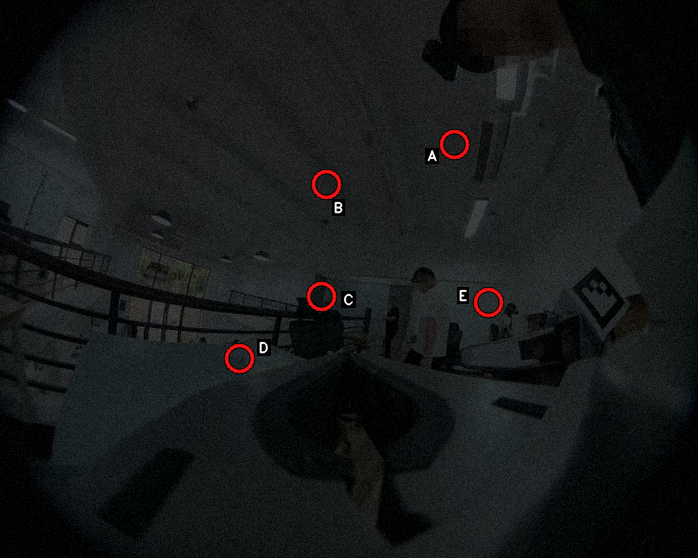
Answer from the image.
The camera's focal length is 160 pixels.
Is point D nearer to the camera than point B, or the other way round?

point D

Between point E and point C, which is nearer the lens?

point E

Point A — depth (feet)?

5.7 ft

